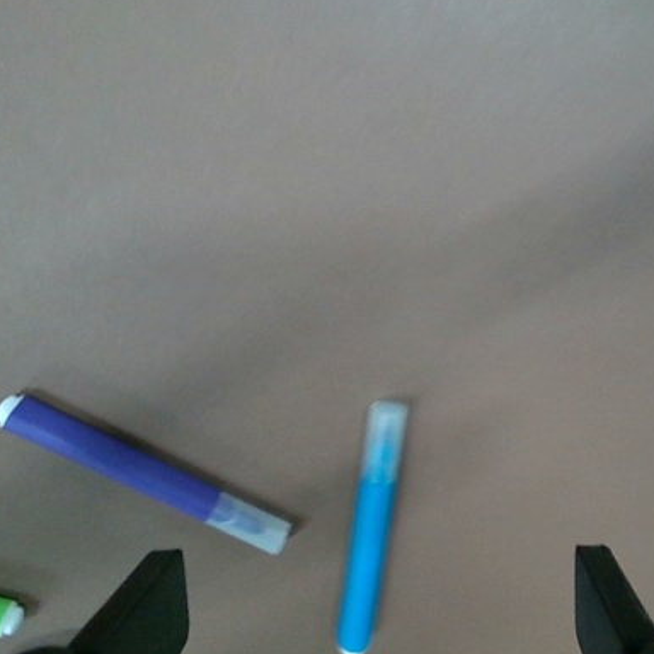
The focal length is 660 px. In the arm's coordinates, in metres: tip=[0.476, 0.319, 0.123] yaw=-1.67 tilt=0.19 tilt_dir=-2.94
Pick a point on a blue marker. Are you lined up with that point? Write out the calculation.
Blue marker: pixel (384, 436)
Going straight down, the gripper lands at: (379, 371)
Gap right in the picture ≈ 0.002 m
Gap up in the picture ≈ -0.029 m
Picture right, in the arm's axes = (cos(yaw), sin(yaw)) = (cos(-1.67), sin(-1.67)) = (-0.099, -0.995)
Picture up, in the arm's axes = (-sin(yaw), cos(yaw)) = (0.995, -0.099)
Move = gap right × picture right + gap up × picture up = 0.002 × (-0.099, -0.995) + (-0.029) × (0.995, -0.099) = (-0.029, 0.001) m
Target = tip + move = (0.476, 0.319) + (-0.029, 0.001) = (0.447, 0.320) m
Distance to move = √((-0.029)² + 0.001²) = 0.029 m
Lined up (within 0.02 m)? 0.029 ≥ 0.02, so no
